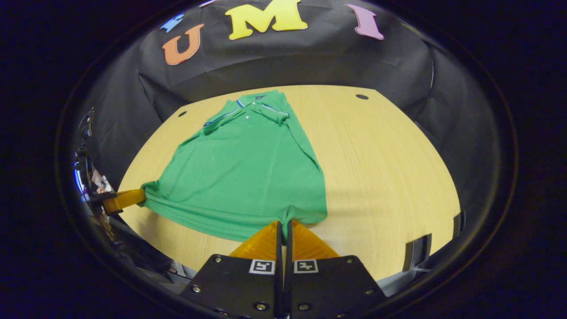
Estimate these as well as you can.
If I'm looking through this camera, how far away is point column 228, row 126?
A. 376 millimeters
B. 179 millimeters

A

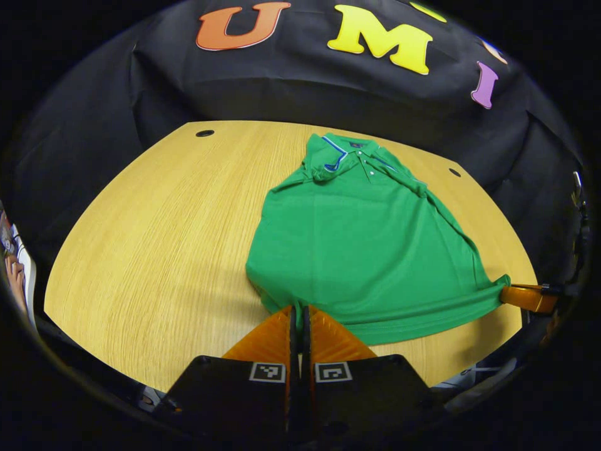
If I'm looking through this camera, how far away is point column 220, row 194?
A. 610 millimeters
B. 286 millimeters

B

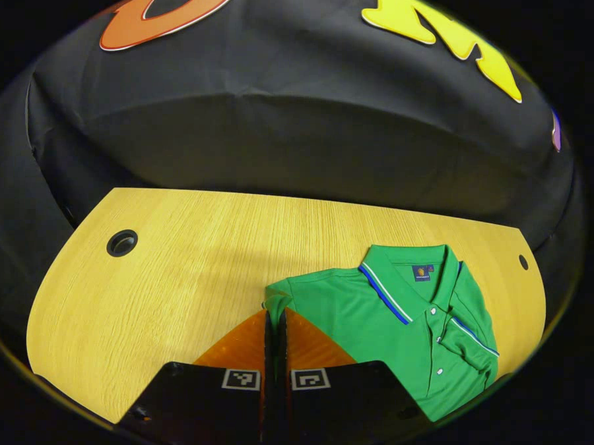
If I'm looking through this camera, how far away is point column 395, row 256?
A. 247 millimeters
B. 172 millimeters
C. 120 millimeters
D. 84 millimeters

A

